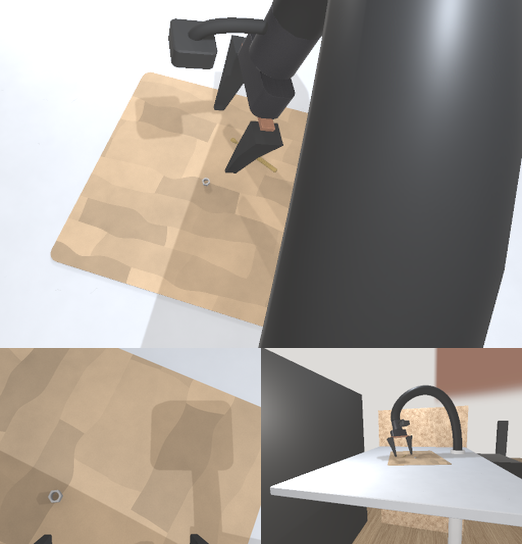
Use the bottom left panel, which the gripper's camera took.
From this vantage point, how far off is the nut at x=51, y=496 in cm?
17.5 centimeters.
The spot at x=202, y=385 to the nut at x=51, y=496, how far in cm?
16.9 centimeters.
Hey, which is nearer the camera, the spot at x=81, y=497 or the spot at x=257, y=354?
The spot at x=81, y=497.
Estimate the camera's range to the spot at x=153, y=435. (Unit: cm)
19.4 centimeters.
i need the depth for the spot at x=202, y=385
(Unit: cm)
20.8 centimeters.
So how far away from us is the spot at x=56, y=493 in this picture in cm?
17.9 centimeters.
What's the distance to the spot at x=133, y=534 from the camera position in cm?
17.1 centimeters.
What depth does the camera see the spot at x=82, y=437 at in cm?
19.3 centimeters.
